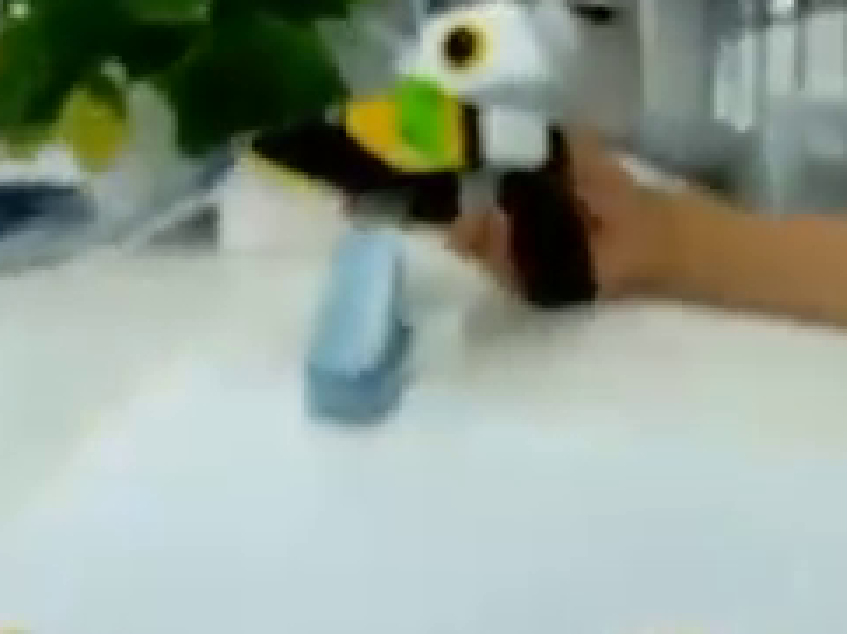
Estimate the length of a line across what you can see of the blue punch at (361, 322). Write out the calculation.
Real size ≈ 6.7 cm
Edge pixels: (346, 425), (377, 224)
Size in the image = √((377 - 346)² + (425 - 224)²) = 203 px
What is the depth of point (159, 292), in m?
0.382
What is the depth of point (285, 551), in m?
0.164
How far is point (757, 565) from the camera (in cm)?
15.0
